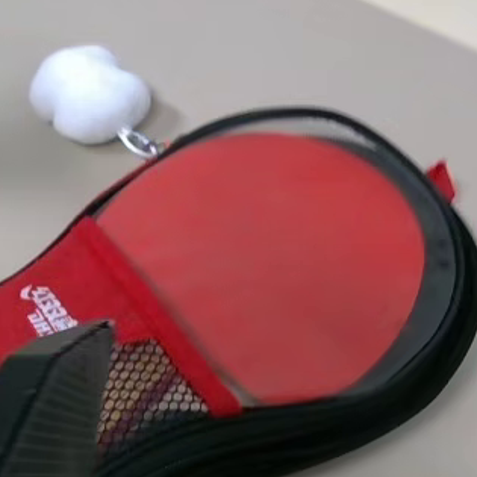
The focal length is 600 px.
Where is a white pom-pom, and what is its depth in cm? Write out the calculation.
Location: (81, 91)
Endpoints: (45, 58), (125, 128)
Apparent size = sqrt((125 - 45)^2 + (128 - 58)^2) = 106 px
Physical size ≈ 5.5 cm
Distance from the camera = focal length * physical size / apparent size = 600 * 5.5 / 106 = 31.1 cm
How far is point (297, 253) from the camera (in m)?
0.248
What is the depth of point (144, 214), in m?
0.256
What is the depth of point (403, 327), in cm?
22.6
